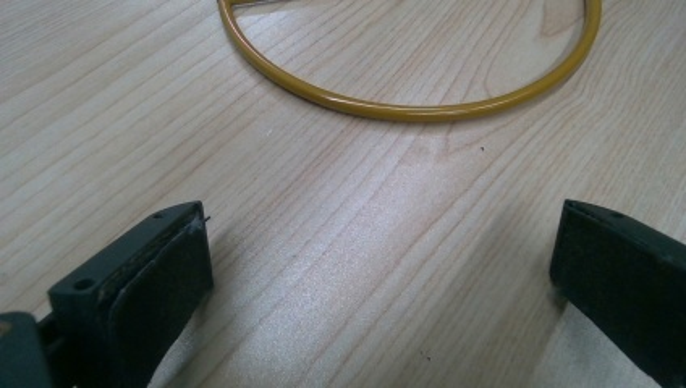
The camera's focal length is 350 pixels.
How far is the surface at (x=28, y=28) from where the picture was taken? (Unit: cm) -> 15.8 cm
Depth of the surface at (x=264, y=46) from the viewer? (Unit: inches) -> 5.8 in
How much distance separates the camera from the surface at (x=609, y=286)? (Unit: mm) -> 69 mm
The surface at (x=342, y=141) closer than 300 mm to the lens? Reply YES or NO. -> YES
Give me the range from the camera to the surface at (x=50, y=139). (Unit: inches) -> 5.1 in
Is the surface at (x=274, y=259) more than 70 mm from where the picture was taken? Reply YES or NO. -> YES
